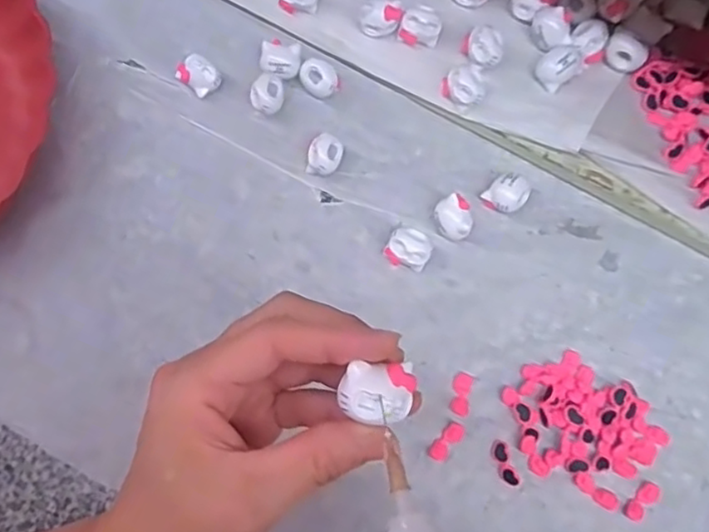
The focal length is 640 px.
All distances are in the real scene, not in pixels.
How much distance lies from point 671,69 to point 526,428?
0.782ft

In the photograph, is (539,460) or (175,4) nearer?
(539,460)

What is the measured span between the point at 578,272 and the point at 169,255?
0.247 metres

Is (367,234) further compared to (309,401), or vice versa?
(367,234)

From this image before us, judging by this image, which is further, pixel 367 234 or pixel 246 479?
pixel 367 234

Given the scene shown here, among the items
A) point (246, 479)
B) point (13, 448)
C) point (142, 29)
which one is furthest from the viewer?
point (142, 29)

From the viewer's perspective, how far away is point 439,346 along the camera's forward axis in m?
0.379

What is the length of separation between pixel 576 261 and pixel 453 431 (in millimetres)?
129

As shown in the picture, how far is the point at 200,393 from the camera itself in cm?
20.9

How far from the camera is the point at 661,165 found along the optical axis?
0.404 metres

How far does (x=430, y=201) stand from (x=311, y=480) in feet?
0.756

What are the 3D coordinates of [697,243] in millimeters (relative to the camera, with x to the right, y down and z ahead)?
(203, -14, 410)

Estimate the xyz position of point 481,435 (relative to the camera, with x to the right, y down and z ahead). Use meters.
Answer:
(0.069, 0.096, 0.370)

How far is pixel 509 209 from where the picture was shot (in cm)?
39.7

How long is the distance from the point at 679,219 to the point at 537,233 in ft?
0.271

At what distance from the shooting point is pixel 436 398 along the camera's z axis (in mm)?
371

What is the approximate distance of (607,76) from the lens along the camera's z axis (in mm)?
415

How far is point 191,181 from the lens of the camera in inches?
15.33

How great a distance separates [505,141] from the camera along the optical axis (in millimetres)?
411

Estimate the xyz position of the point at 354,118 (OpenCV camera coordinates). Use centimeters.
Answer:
(-0.2, -9.6, 41.6)

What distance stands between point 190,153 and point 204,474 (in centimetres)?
24.0

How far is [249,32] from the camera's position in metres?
0.417

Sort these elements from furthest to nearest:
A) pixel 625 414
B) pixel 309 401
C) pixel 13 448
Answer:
pixel 625 414 → pixel 13 448 → pixel 309 401
